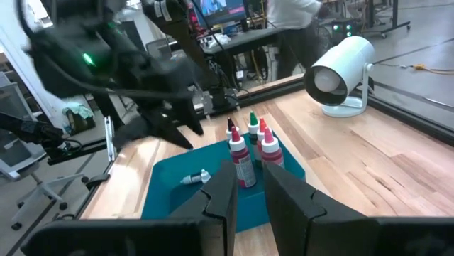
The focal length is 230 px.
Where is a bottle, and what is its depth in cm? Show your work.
Position in the image: (238, 148)
Opposite edges: (233, 160), (250, 155)
Apparent size = sqrt((250 - 233)^2 + (160 - 155)^2) = 18 px
Actual size ≈ 3.0 cm
Distance = focal length * actual size / apparent size = 230 * 3.0 / 18 = 38.3 cm
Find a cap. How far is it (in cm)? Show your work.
Position in the image: (270, 143)
Opposite edges: (270, 129), (270, 152)
Apparent size = 152 - 129 = 23 px
Actual size ≈ 3.7 cm
Distance = focal length * actual size / apparent size = 230 * 3.7 / 23 = 37.0 cm
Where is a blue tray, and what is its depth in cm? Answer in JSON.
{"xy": [169, 194], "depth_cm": 47.8}
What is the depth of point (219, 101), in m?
0.806
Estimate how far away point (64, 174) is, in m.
2.691
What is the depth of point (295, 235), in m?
0.069
